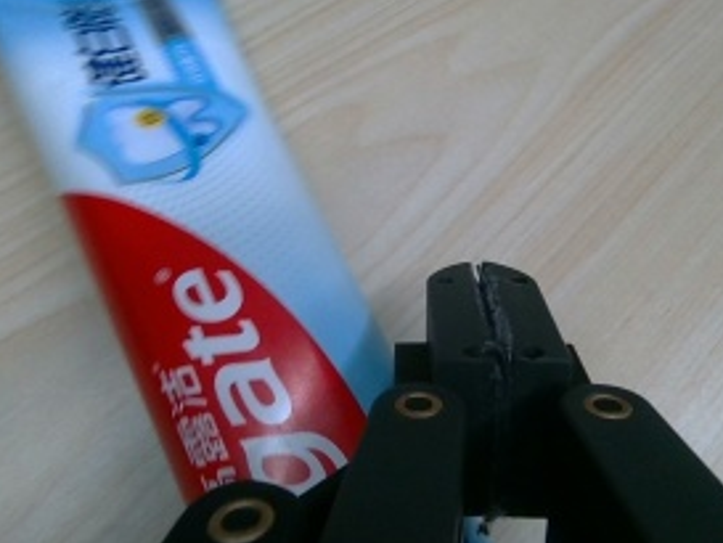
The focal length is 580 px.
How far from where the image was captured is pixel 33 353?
0.122 metres

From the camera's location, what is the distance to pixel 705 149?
6.03 inches

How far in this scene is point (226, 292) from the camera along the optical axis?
115 millimetres

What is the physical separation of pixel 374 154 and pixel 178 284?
2.32 inches

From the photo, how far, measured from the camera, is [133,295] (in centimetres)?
11.5

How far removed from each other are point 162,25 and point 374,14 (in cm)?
5.8

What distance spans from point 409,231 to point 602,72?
0.081m

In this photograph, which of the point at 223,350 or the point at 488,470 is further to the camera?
the point at 223,350

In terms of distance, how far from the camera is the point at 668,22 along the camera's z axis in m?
0.174

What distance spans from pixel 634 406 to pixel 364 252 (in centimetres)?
7.7

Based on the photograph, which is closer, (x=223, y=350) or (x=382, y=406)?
(x=382, y=406)

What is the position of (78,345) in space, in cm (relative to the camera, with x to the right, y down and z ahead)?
(-5.7, 1.5, 12.3)

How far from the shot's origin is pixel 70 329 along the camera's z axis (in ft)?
0.407

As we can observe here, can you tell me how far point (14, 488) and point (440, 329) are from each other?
85 mm

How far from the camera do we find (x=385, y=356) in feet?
0.364

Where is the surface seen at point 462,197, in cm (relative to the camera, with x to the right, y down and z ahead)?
(2.5, -1.9, 14.2)

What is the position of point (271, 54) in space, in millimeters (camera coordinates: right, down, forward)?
(-24, -59, 159)

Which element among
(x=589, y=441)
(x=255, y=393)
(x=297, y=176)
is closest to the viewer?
(x=589, y=441)

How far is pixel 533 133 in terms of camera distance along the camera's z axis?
0.152 meters

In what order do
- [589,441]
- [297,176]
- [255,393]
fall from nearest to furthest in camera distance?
[589,441], [255,393], [297,176]

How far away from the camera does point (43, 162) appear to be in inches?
5.48

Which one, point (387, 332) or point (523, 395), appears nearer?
point (523, 395)

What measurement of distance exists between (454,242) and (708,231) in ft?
0.226
